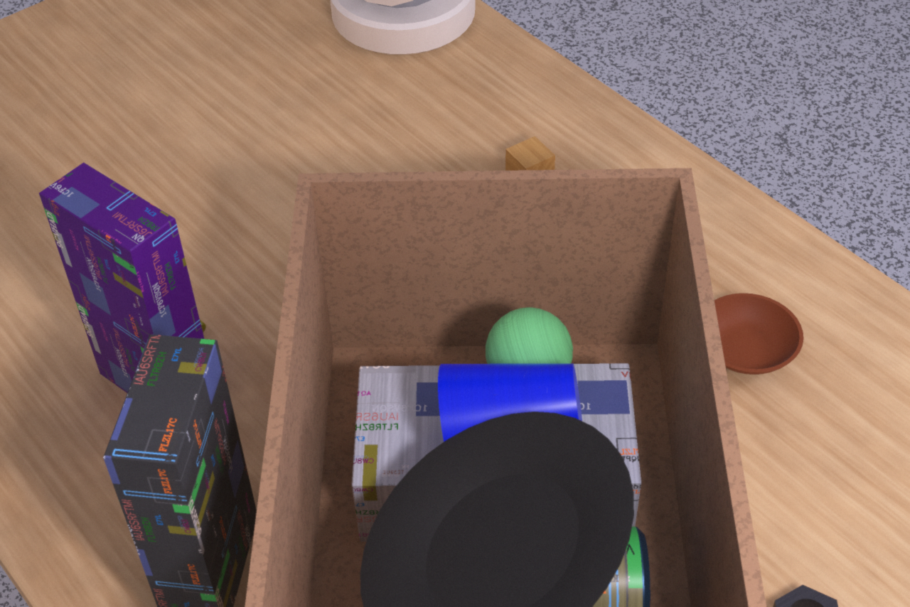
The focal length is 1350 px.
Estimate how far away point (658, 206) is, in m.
0.90
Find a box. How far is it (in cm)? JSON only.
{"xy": [183, 474], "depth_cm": 73.7}
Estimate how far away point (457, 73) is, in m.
1.24
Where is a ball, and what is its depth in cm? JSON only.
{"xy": [529, 339], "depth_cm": 85.0}
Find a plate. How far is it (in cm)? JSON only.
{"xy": [504, 519], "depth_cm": 75.7}
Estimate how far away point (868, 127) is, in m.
2.14
